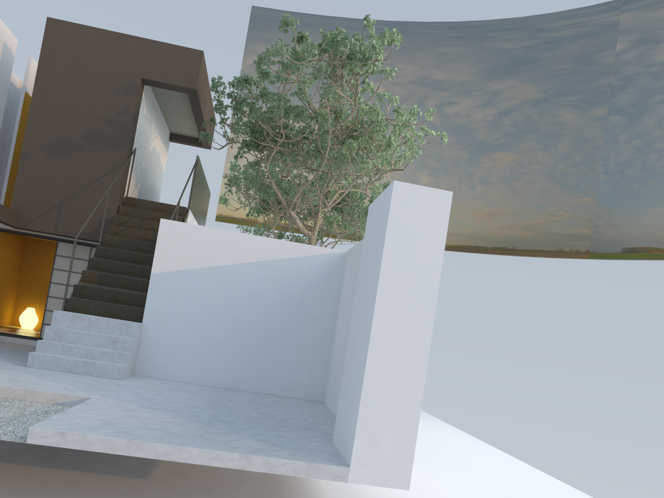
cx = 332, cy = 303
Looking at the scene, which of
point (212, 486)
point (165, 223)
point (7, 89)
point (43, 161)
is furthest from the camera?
point (7, 89)

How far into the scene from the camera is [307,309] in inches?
330

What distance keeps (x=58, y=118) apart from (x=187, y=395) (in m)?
6.19

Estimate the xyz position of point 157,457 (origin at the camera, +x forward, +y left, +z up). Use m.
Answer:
(4.16, 1.27, -1.12)

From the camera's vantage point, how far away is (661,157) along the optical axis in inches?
690

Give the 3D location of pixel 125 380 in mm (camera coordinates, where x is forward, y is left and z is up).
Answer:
(7330, 2644, -988)

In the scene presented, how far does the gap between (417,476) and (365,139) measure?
6.12 metres

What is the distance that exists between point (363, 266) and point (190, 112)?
335 inches

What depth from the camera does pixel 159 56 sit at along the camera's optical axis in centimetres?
1033

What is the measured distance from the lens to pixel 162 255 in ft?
26.7

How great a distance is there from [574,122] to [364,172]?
1271 centimetres

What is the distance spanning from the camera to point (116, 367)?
7.27 m

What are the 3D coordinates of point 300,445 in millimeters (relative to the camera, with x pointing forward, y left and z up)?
(4894, 269, -1220)

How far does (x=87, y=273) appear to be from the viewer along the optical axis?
8639 millimetres

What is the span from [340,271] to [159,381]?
2.99 meters

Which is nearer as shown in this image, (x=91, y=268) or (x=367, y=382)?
(x=367, y=382)

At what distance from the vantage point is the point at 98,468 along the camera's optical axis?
5911 millimetres

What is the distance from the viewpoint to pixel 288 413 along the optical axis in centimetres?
669

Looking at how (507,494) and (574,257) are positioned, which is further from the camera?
(574,257)

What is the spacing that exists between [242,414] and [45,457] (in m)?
2.10

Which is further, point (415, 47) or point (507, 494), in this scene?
point (415, 47)

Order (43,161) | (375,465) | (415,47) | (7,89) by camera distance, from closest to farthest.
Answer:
(375,465), (43,161), (7,89), (415,47)

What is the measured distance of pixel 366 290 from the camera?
16.1 feet
